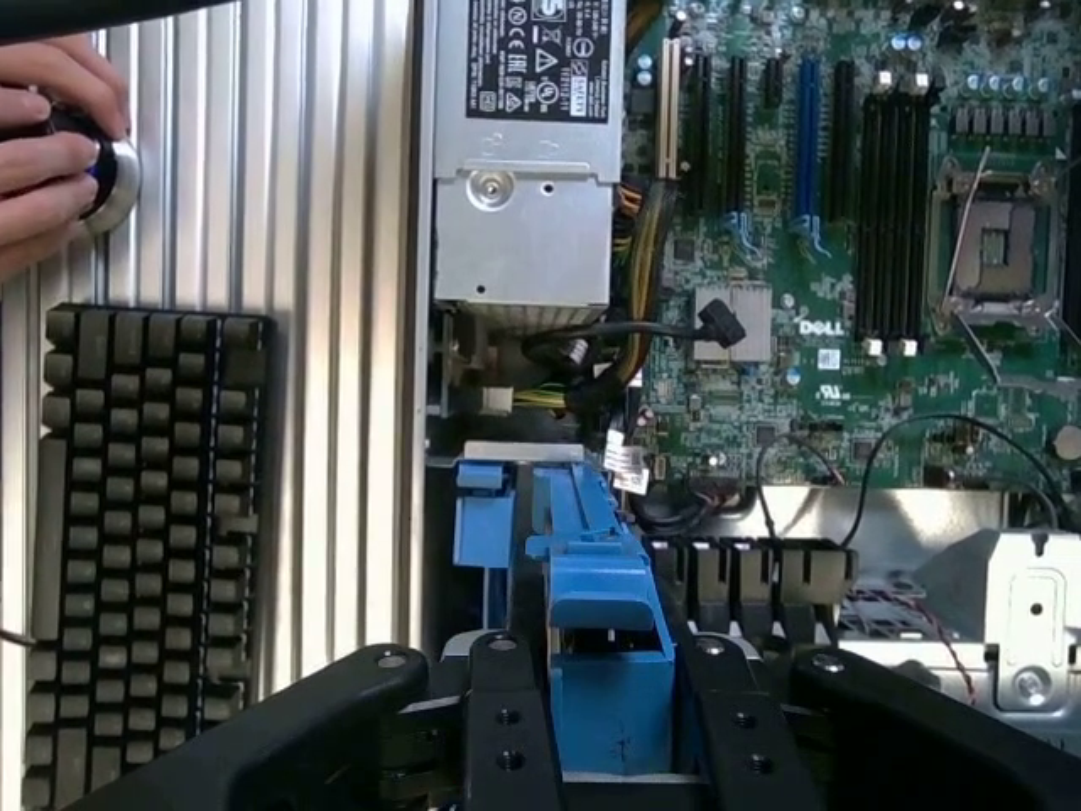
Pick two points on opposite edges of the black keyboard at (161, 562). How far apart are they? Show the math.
True size ≈ 12.1 cm
Endpoints: (36, 556), (251, 567)
Size in pixels = sqrt((251 - 36)^2 + (567 - 556)^2) = 215 px
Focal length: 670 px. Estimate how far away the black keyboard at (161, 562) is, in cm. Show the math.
Depth = focal length * true size / size in pixels = 670 * 12.1 / 215 = 37.7 cm
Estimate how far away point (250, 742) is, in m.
0.083
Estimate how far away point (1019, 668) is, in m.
0.317
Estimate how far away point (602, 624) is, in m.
0.114
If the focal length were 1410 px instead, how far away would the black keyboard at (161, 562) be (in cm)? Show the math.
Depth = focal length * true size / size in pixels = 1410 * 12.1 / 215 = 79.4 cm
